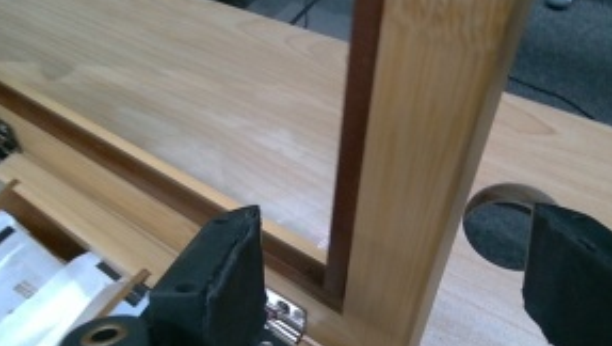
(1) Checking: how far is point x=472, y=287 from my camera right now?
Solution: ~19.8 cm
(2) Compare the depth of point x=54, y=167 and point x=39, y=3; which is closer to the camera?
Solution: point x=54, y=167
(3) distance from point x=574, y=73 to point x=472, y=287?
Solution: ~120.5 cm
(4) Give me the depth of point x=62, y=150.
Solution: ~16.7 cm
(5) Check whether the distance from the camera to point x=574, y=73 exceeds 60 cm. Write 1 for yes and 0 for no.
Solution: 1
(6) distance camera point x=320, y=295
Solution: ~11.3 cm
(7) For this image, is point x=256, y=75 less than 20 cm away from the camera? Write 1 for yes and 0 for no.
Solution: 0
